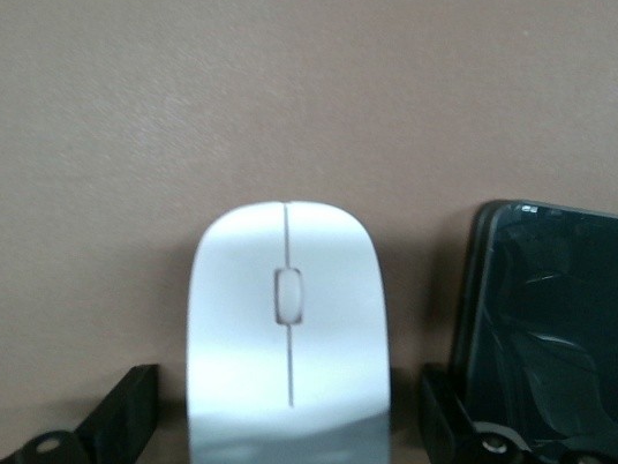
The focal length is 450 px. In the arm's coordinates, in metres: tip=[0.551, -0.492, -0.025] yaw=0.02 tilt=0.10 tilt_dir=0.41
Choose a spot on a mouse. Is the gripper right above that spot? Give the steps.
Mouse: pixel (288, 332)
Going straight down, the gripper lands at: (289, 379)
Offset right in the picture ≈ 0.000 m
Offset up in the picture ≈ 0.030 m
Picture right, in the arm's axes = (cos(yaw), sin(yaw)) = (cos(0.02), sin(0.02)) = (1.000, 0.020)
Picture up, in the arm's axes = (-sin(yaw), cos(yaw)) = (-0.020, 1.000)
Move = offset right · picture right + offset up · picture up = 0.000 · (1.000, 0.020) + 0.030 · (-0.020, 1.000) = (-0.001, 0.030) m
Target = tip + move = (0.551, -0.492) + (-0.001, 0.030) = (0.550, -0.462) m
Distance to move = √((-0.001)² + 0.030²) = 0.030 m
Lined up (within 0.02 m)? 0.030 ≥ 0.02, so no
